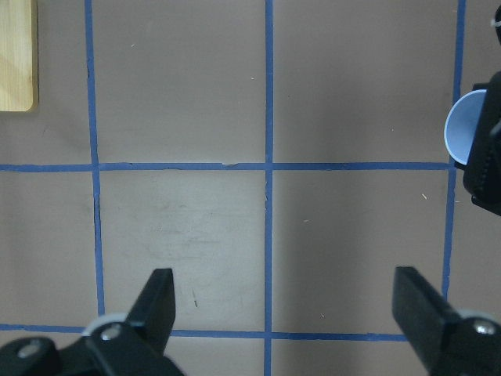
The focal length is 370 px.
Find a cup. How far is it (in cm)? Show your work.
Position in the image: (463, 117)
Endpoints: (452, 157), (470, 92)
Apparent size = √((470 - 452)² + (157 - 92)²) = 67 px
Real size ≈ 6.7 cm
Distance = focal length × real size / apparent size = 370 × 6.7 / 67 = 37.0 cm
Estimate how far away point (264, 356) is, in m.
0.517
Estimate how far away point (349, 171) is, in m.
0.483
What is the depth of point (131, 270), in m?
0.517
